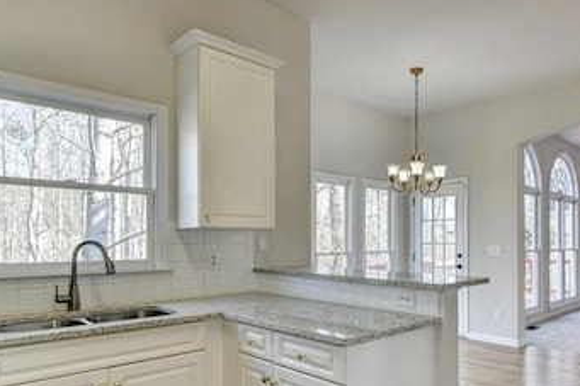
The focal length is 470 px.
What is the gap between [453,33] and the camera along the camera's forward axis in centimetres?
389

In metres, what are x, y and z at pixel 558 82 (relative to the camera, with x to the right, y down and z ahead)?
(2.89, -1.19, 4.79)

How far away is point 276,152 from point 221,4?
1.04m

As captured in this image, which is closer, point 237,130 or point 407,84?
point 237,130

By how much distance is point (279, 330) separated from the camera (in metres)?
2.11

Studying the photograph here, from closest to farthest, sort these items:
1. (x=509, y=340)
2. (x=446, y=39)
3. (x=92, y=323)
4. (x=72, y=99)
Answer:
(x=92, y=323) → (x=72, y=99) → (x=446, y=39) → (x=509, y=340)

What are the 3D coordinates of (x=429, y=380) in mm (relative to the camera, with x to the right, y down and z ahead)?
(672, 901, 2125)

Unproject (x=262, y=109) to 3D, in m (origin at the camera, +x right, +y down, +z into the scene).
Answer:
(-0.14, -0.52, 3.19)

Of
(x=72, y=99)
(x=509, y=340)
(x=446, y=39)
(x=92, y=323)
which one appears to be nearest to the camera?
(x=92, y=323)

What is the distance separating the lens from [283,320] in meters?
2.23

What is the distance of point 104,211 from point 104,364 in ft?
3.35

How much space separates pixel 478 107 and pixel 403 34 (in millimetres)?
2216

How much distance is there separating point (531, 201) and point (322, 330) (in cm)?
597

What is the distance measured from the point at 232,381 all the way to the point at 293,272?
0.79 metres

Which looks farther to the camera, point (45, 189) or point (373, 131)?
point (373, 131)

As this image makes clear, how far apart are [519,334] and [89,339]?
185 inches

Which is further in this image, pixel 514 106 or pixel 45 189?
pixel 514 106

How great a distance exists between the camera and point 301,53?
3.88m

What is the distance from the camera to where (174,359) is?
2401 mm

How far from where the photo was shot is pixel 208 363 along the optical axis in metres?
2.51

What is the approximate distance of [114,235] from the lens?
2.98 meters

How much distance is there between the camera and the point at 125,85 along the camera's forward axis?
120 inches

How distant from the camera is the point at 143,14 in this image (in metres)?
3.17
